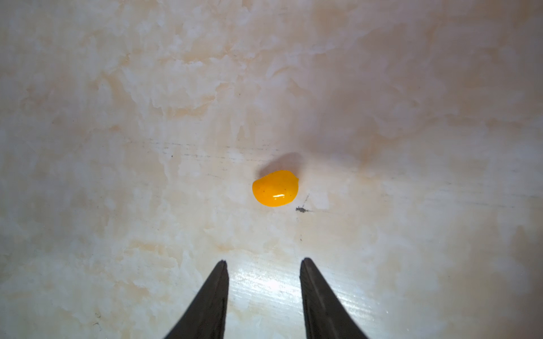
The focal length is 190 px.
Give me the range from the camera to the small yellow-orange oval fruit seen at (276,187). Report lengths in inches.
6 inches

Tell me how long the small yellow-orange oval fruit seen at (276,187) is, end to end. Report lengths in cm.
4 centimetres

